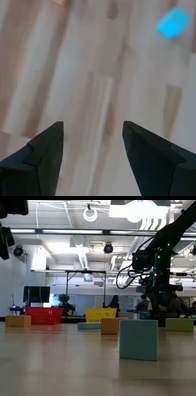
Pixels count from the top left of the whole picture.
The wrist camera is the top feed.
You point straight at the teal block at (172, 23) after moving 136 millimetres right and 74 millimetres up.
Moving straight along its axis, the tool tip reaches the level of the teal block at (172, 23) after 206 millimetres.
